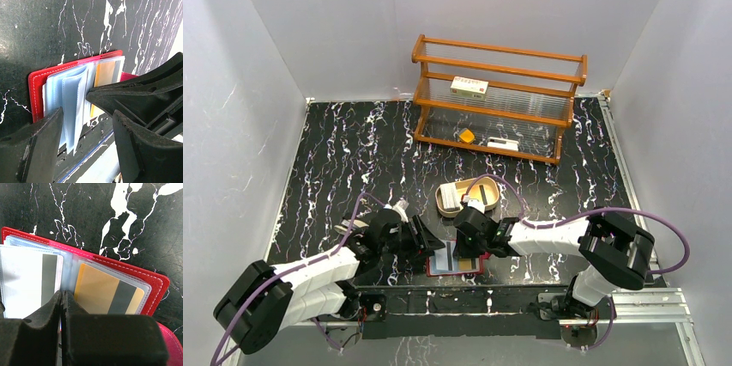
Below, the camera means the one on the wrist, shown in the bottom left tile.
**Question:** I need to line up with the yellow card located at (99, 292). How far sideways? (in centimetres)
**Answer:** 3.1 centimetres right

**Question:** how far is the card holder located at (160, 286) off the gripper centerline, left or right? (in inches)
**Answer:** 2.9 inches right

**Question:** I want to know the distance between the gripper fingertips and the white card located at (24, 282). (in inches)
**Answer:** roughly 1.6 inches

